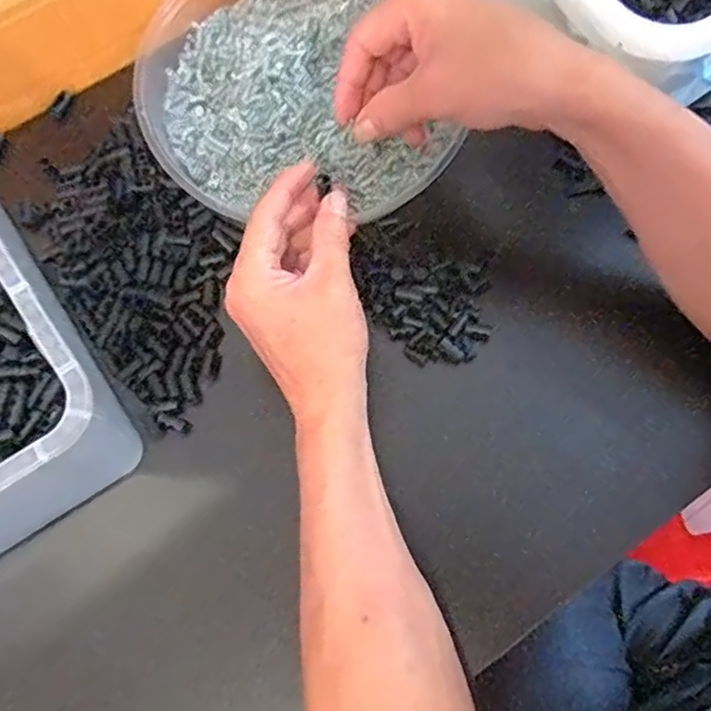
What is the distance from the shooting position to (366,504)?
31.9cm

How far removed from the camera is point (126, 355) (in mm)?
396

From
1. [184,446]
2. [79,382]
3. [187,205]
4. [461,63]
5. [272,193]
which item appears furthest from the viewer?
[187,205]

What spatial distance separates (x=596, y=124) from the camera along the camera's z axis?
0.312 m

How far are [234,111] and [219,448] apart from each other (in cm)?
23.6

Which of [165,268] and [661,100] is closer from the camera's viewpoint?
[661,100]

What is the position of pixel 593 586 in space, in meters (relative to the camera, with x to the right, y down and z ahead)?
(0.211, 0.206, 0.493)

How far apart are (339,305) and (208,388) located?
0.394 ft

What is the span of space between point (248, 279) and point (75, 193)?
198 millimetres

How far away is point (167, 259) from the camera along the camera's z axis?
0.421 metres

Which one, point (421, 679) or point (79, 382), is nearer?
point (79, 382)

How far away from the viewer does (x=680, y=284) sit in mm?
352

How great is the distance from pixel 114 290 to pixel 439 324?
22.0cm

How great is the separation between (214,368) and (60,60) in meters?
0.263

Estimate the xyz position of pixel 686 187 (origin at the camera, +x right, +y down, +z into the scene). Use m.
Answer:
(0.178, -0.088, 0.316)

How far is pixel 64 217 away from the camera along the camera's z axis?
43.5 cm

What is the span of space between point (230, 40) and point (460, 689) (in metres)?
0.461

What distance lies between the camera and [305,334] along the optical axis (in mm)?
329

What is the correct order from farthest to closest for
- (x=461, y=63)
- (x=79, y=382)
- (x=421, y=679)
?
(x=461, y=63) → (x=421, y=679) → (x=79, y=382)

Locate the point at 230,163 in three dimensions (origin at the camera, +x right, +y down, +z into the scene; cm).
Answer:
(-8.5, -13.1, 43.1)

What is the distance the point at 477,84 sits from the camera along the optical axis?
315 mm

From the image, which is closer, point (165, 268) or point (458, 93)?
point (458, 93)

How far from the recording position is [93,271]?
41.8 cm
